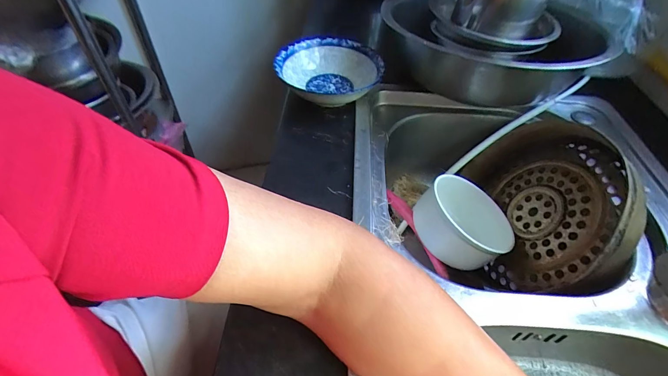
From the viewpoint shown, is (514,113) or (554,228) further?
(514,113)

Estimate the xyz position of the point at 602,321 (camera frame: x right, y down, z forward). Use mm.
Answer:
(239, 118, 295)

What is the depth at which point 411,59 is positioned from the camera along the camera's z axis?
0.43 meters

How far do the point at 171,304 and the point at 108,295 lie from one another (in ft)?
0.99

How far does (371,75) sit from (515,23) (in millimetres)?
215

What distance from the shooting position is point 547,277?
1.282 feet

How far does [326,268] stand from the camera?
21.4 centimetres

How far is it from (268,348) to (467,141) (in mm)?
403

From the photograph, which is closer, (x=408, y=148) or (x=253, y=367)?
(x=253, y=367)

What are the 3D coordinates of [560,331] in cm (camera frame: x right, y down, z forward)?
(20.0, 12.7, 29.3)

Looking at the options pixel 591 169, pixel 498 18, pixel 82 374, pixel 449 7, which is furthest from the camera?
pixel 449 7

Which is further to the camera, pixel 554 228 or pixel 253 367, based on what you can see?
pixel 554 228

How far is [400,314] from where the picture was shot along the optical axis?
8.40 inches

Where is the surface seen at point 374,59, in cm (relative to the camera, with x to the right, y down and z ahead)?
(5.7, -18.0, 46.6)

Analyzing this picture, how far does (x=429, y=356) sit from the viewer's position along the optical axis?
21.0 centimetres

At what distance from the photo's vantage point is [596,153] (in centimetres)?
40.1

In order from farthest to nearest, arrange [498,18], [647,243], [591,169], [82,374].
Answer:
1. [498,18]
2. [591,169]
3. [647,243]
4. [82,374]

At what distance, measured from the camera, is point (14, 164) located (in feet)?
0.40

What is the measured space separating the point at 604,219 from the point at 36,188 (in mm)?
472

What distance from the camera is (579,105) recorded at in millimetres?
462

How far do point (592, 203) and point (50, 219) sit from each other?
477 millimetres

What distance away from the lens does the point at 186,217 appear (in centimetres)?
16.3

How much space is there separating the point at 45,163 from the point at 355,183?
0.27 metres
